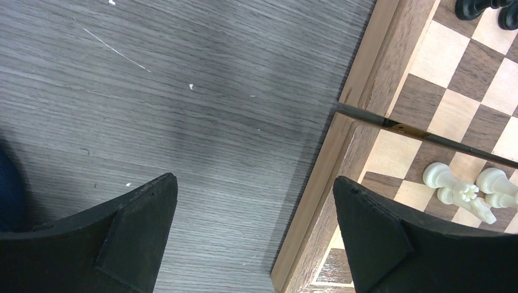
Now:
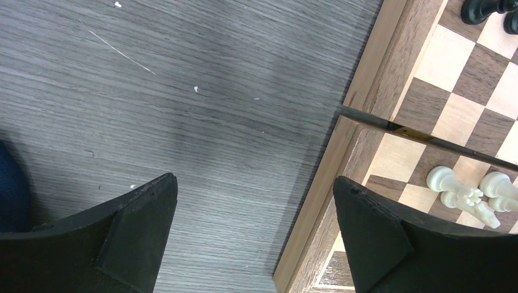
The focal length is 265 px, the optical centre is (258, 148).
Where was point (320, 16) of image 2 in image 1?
[315, 13]
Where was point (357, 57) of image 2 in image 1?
[352, 54]
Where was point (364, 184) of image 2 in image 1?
[360, 180]
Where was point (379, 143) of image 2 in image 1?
[374, 140]
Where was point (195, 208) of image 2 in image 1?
[192, 206]
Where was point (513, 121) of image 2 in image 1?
[509, 117]
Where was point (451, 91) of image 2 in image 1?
[446, 87]
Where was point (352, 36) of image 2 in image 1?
[347, 33]
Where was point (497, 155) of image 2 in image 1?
[493, 151]
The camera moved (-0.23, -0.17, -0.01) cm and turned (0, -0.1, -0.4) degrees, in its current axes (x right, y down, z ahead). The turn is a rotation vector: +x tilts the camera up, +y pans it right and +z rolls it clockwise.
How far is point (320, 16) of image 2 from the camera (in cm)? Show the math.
Same point in image 1: (315, 13)
Lens distortion: small
Without the rotation = (315, 13) rotated by (0, 0.1, 0.4) degrees = (316, 13)
Disparity in x = 316 - 320 = -4 px, too small to triangulate
Depth by eye ≈ 15.4 cm
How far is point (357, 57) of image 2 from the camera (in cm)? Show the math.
Same point in image 1: (352, 54)
Lens distortion: small
Without the rotation = (352, 54) rotated by (0, 0.1, 0.4) degrees = (353, 55)
Disparity in x = 353 - 357 = -4 px, too small to triangulate
Depth by eye ≈ 16.6 cm
